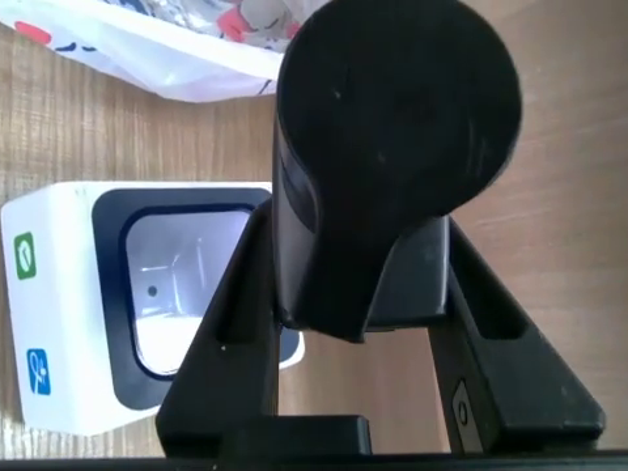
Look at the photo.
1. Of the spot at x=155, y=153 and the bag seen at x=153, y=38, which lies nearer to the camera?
the bag seen at x=153, y=38
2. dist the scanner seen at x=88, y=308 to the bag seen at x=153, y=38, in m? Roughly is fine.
0.10 m
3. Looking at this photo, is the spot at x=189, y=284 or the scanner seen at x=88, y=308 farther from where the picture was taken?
the spot at x=189, y=284
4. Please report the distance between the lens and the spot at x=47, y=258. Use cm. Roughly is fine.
15 cm
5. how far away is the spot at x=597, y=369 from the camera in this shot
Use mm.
376 mm
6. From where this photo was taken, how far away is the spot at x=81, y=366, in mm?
146 mm
